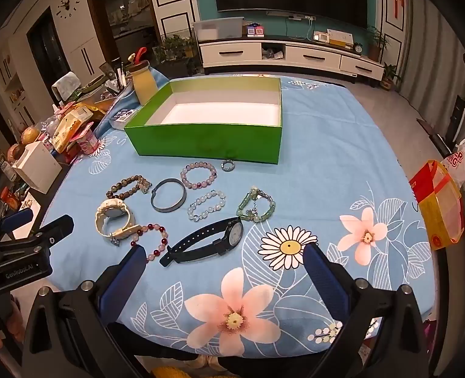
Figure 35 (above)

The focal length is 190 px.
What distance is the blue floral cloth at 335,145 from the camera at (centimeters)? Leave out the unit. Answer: 32
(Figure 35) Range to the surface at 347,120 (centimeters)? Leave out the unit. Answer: 37
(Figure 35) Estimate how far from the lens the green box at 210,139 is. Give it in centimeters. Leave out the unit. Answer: 28
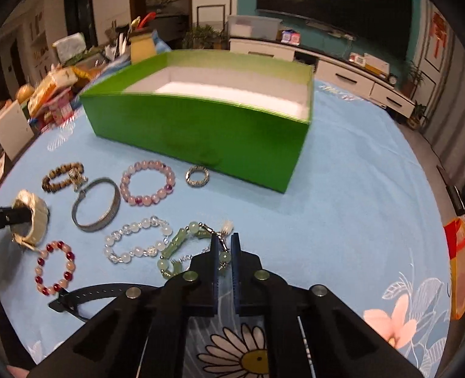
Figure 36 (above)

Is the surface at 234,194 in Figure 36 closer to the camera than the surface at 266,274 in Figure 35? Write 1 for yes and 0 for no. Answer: 1
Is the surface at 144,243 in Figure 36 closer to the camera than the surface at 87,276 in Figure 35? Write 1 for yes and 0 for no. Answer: 1
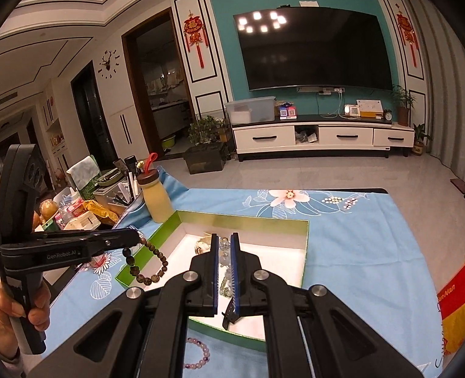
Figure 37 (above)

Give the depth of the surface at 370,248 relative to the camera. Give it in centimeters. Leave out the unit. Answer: 28
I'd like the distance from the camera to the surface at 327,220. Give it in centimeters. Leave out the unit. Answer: 38
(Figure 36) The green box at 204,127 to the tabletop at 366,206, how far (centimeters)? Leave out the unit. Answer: 18
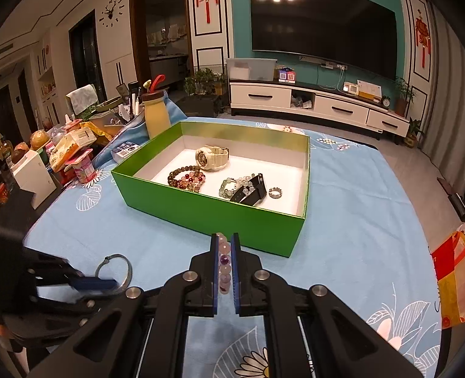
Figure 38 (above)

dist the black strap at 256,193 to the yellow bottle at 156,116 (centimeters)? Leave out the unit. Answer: 35
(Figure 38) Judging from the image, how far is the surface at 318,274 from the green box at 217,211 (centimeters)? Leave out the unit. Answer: 15
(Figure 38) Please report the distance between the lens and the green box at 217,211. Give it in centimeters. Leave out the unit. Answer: 20
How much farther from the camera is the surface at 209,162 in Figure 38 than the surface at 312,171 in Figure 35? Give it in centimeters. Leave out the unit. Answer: 5
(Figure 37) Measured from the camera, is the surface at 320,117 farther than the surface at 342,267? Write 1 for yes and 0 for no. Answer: 1
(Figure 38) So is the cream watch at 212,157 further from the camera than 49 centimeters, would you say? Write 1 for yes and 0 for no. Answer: 0
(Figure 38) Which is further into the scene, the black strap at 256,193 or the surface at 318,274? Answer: black strap at 256,193
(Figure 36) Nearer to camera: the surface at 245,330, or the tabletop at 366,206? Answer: surface at 245,330
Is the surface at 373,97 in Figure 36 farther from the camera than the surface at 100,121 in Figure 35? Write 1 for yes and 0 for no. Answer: 1
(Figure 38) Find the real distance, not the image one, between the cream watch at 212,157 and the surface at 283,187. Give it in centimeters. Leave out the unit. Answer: 14
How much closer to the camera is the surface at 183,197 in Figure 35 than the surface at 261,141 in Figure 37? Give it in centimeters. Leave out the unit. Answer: 152
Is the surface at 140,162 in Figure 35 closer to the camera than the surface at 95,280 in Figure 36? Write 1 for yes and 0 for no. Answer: 0
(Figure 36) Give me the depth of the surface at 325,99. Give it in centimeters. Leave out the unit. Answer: 32
